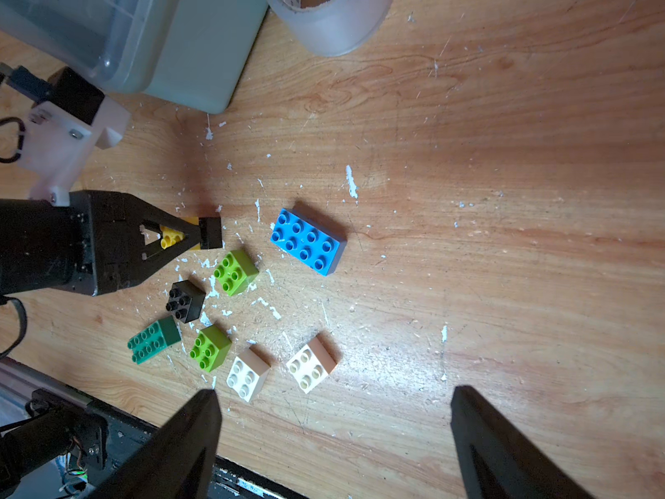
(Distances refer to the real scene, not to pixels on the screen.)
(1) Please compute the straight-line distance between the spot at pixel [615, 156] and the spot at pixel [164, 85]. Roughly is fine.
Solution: 32 cm.
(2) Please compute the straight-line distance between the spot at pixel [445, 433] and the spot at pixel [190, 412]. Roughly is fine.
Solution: 22 cm.
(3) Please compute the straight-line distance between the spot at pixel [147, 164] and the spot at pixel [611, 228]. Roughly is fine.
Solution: 45 cm.
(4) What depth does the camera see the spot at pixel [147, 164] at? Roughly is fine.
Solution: 35 cm.
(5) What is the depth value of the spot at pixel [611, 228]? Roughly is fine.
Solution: 18 cm.
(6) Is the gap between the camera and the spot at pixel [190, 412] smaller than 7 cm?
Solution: No.
